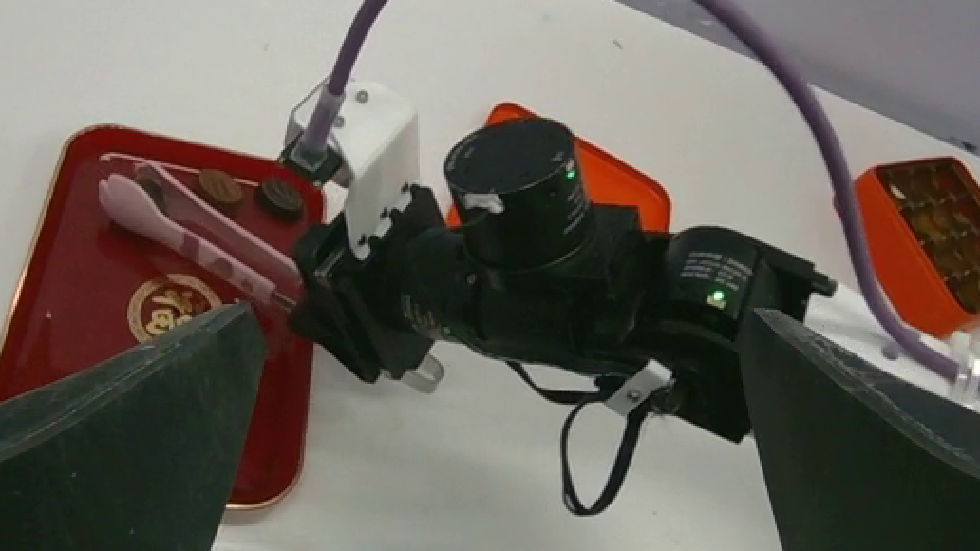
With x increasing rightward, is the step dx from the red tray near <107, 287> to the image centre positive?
yes
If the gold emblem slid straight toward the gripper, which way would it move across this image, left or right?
right
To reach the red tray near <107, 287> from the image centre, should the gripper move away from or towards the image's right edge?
away from
